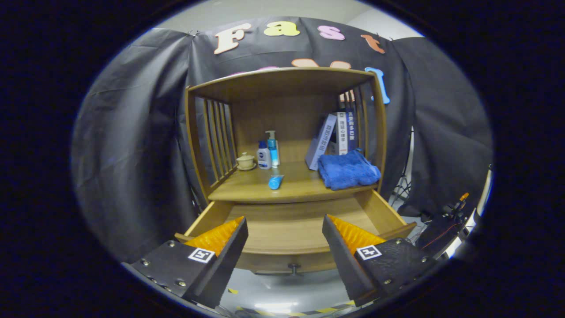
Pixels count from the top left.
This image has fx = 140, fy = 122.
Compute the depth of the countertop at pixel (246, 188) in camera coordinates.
approx. 44.8cm
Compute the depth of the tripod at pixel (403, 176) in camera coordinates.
approx. 88.9cm
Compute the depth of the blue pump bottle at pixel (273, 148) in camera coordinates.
approx. 63.1cm
